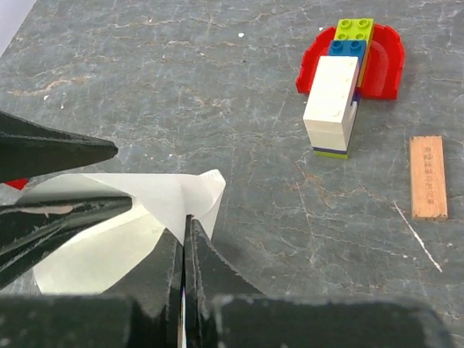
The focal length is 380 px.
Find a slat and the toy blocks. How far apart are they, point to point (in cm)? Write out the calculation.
Slat: at (428, 177), depth ≈ 32.3 cm
Toy blocks: at (345, 77), depth ≈ 31.7 cm
Gap in the image plane ≈ 11.1 cm
Depth gap = 32.3 − 31.7 = 0.6 cm
Distance = √(gap in the image plane² + depth gap²) = √(11.1² + 0.6²) = 11.1 cm
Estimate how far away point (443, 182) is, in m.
0.32
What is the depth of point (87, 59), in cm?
59.6
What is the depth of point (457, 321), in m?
0.29
